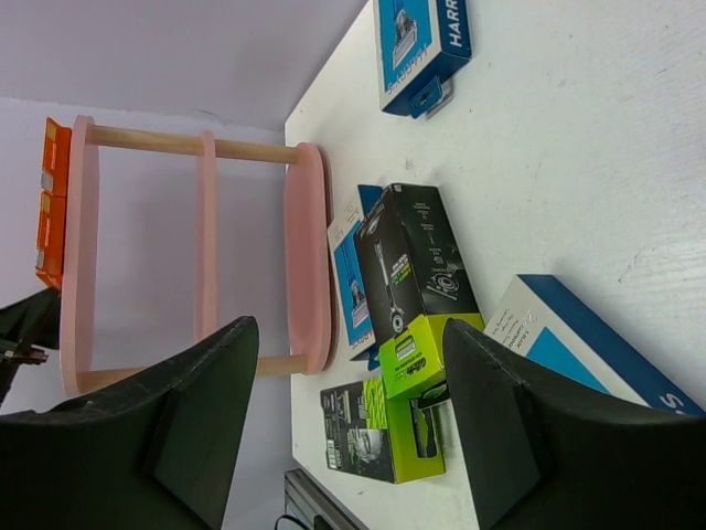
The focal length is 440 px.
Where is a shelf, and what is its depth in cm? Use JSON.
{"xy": [302, 254], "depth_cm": 73.7}
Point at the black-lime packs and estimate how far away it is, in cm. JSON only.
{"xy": [425, 276], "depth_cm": 37.0}
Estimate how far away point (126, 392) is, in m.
0.081
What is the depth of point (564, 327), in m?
0.255
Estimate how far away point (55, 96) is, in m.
0.786
